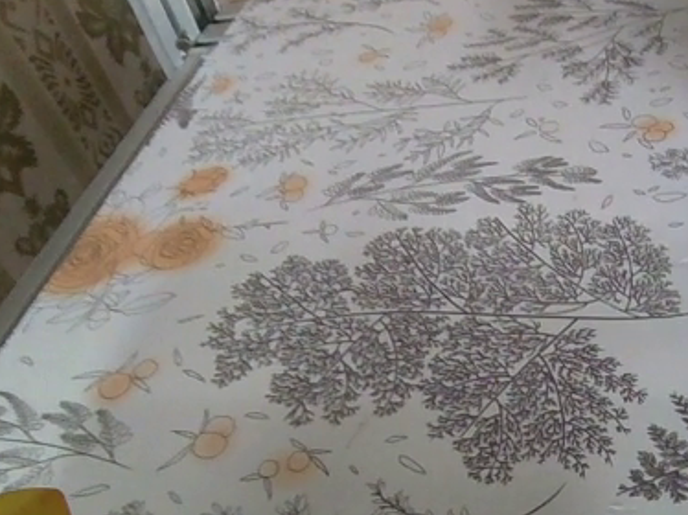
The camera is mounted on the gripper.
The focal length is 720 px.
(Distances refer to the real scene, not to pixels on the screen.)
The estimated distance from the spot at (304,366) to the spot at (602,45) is 204 mm.
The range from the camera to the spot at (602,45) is 317 mm.
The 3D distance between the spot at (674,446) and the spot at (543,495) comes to 37 mm.
